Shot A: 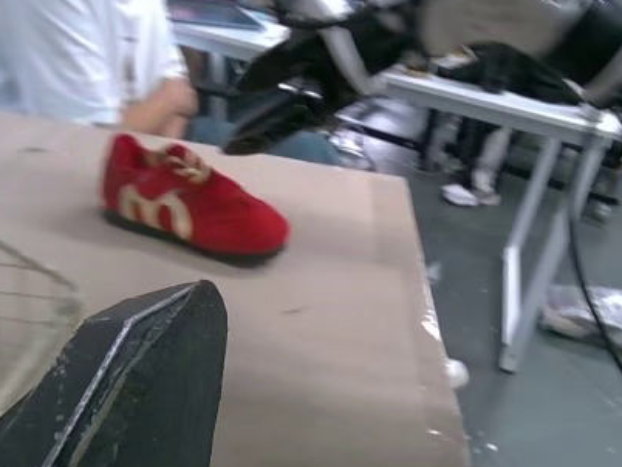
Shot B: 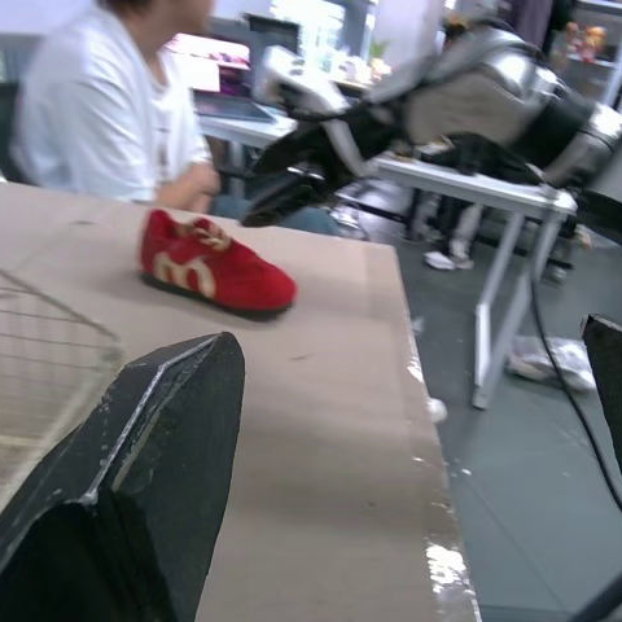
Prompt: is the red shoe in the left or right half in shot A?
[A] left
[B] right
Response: A

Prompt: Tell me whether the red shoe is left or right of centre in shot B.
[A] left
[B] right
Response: A

